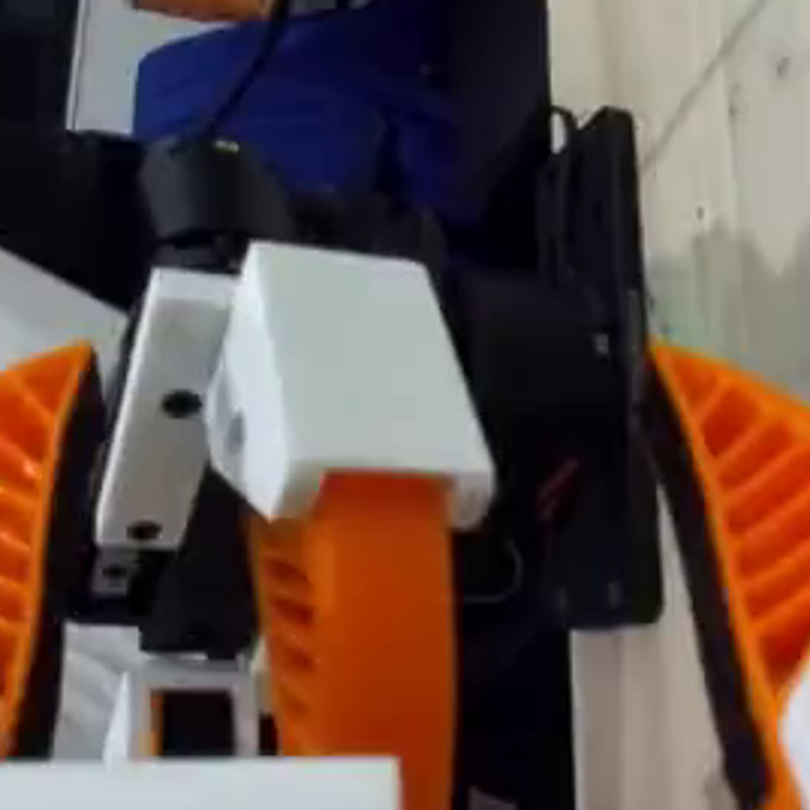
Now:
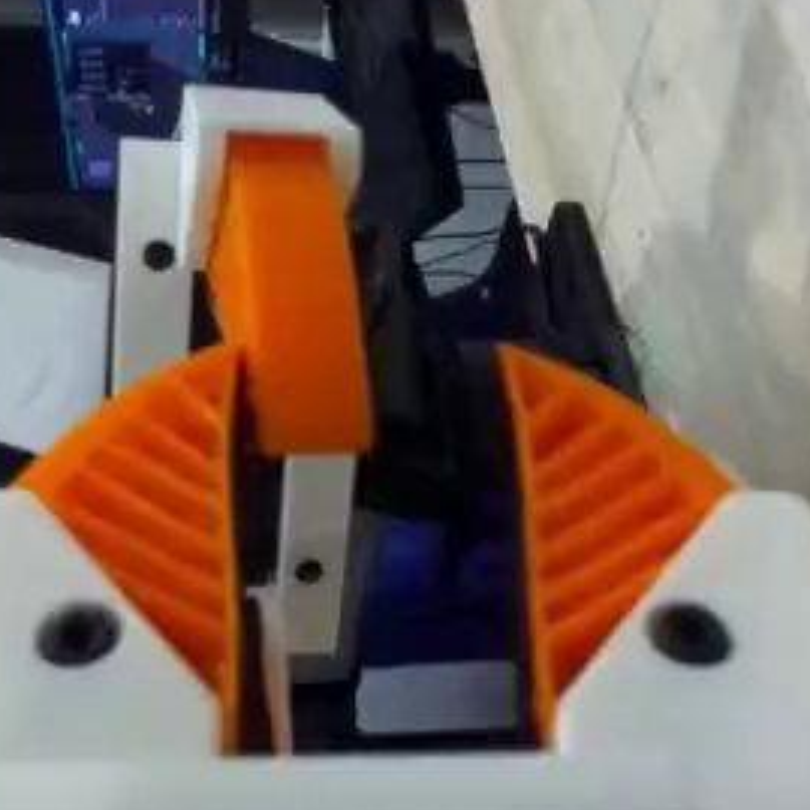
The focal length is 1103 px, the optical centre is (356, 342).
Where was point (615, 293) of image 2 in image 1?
[647, 249]
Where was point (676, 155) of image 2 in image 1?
[772, 160]
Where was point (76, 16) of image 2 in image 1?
out of view
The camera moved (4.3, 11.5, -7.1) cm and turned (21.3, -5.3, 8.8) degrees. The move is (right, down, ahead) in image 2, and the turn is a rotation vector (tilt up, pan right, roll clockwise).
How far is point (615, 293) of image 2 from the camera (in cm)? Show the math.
In image 1: (647, 249)
Lens distortion: small
With the camera's turn undone = (647, 249) rotated by (-21.3, 5.3, -8.8) degrees = (785, 615)
Parallax in y = 615 − 293 = 322 px
Pixels from centre = 615 − 342 = 273 px
Depth = (focal length × move down − pixels from centre × move ahead) ÷ parallax = (1103 × 11.5 − 273 × (-7.1)) ÷ 322 = (12684.5 − (-1938.3)) ÷ 322 = 14622.8 ÷ 322 = 45.4 cm
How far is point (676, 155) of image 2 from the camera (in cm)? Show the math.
In image 1: (772, 160)
Lens distortion: small
With the camera's turn undone = (772, 160) rotated by (-21.3, 5.3, -8.8) degrees = (890, 502)
Parallax in y = 502 − 155 = 347 px
Pixels from centre = 502 − 342 = 160 px
Depth = (focal length × move down − pixels from centre × move ahead) ÷ parallax = (1103 × 11.5 − 160 × (-7.1)) ÷ 347 = (12684.5 − (-1136)) ÷ 347 = 13820.5 ÷ 347 = 39.8 cm
